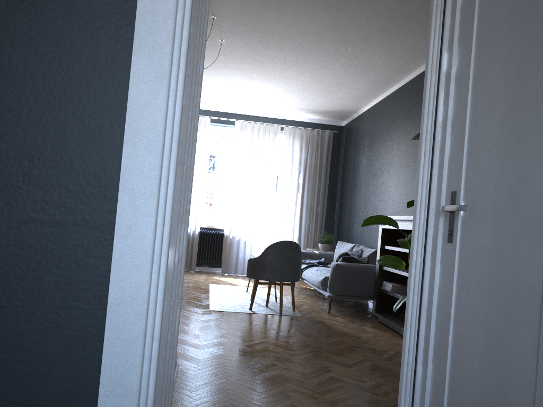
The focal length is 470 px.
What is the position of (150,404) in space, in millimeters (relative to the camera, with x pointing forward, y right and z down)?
(963, -247, 396)

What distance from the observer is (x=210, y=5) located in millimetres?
4489

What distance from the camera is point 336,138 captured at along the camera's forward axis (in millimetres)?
8926

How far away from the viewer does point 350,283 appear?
537cm

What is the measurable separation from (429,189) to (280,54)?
160 inches

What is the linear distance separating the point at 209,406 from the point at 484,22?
7.16 feet

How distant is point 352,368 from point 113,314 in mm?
2752

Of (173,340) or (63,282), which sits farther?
(173,340)

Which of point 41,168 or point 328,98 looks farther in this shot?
point 328,98

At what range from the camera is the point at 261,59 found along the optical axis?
5.85 meters

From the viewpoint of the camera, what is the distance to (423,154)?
2.05 metres

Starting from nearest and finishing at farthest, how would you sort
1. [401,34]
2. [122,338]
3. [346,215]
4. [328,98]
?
[122,338] → [401,34] → [328,98] → [346,215]

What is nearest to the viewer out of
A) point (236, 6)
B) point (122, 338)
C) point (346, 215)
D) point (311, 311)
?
point (122, 338)

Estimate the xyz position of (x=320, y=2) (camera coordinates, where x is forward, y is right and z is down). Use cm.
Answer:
(423, 44, -188)

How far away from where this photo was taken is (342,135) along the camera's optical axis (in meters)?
8.92

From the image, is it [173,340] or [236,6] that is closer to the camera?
[173,340]

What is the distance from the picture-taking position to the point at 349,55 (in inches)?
215

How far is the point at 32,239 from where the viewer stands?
94 cm

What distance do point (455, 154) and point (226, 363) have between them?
82.4 inches

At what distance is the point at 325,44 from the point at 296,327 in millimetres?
3050

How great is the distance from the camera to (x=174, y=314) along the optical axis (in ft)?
6.19

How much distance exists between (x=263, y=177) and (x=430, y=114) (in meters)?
6.55

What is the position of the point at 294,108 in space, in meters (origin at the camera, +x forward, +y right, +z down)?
(8.18, 0.39, -1.78)
